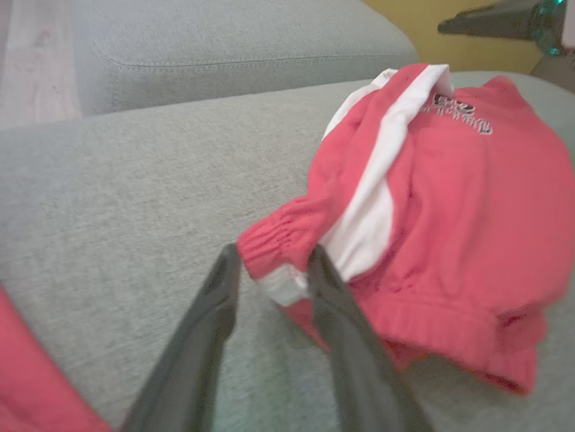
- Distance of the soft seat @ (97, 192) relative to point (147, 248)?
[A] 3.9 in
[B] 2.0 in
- B
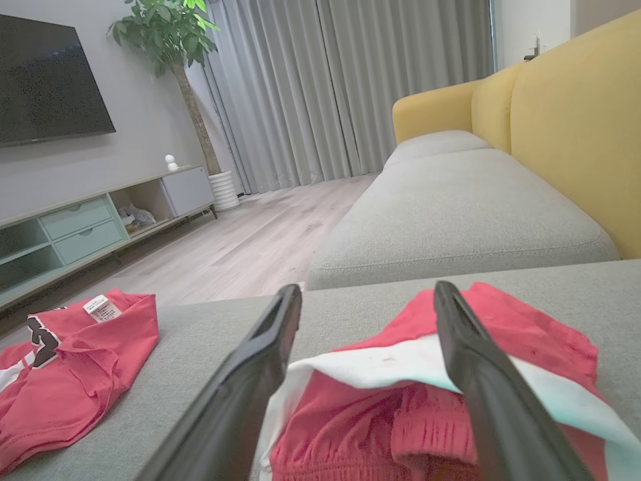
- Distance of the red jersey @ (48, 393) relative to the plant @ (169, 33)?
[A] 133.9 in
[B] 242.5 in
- A
